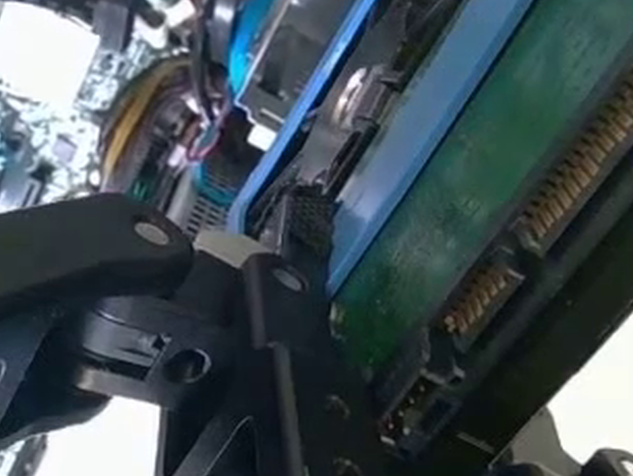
If I'm looking through this camera, how far away is the surface at (441, 286), in millimeters?
Answer: The scene depth at the surface at (441, 286) is 107 mm.
Quick one: depth of the surface at (327, 114), in millimeters?
Answer: By my estimate, the surface at (327, 114) is 174 mm from the camera.
How much distance lies between the surface at (195, 65) and the surface at (631, 133), point to point, in millimeters?
Answer: The direct distance between the surface at (195, 65) and the surface at (631, 133) works out to 265 mm.
What distance is there between the surface at (327, 114) and the surface at (94, 350), in millimeters?
Answer: The direct distance between the surface at (327, 114) and the surface at (94, 350) works out to 88 mm.
What distance is the surface at (94, 350) from the camera at, in millimeters?
Answer: The surface at (94, 350) sits 101 mm from the camera.
Tell me the distance between the camera and the surface at (425, 218). Give it in millimeters.
Answer: The surface at (425, 218) sits 119 mm from the camera.
distance camera the surface at (195, 65)
Give it in millimeters.
Answer: Looking through the camera, the surface at (195, 65) is about 335 mm away.
Distance, the surface at (441, 286) to the surface at (425, 218), in millimeters?
Answer: The vector from the surface at (441, 286) to the surface at (425, 218) has a length of 15 mm.
